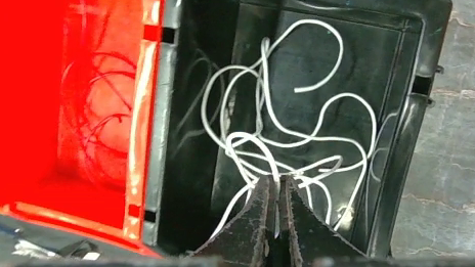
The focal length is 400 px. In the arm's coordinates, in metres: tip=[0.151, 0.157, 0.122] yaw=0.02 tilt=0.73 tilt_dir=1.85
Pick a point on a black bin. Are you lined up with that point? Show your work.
Black bin: at (224, 5)
Where the gripper would land, going straight down: (314, 137)
Error right in the picture: about -0.046 m
Error up in the picture: about 0.078 m
Picture right, in the arm's axes = (cos(yaw), sin(yaw)) = (cos(0.02), sin(0.02)) = (1.000, 0.020)
Picture up, in the arm's axes = (-sin(yaw), cos(yaw)) = (-0.020, 1.000)
Move = error right * picture right + error up * picture up = -0.046 * (1.000, 0.020) + 0.078 * (-0.020, 1.000) = (-0.048, 0.077) m
New position = tip + move = (0.151, 0.157) + (-0.048, 0.077) = (0.103, 0.234) m
Distance to move = sqrt((-0.048)^2 + 0.077^2) = 0.091 m
Lined up (within 0.02 m)? 0.091 >= 0.02, so no
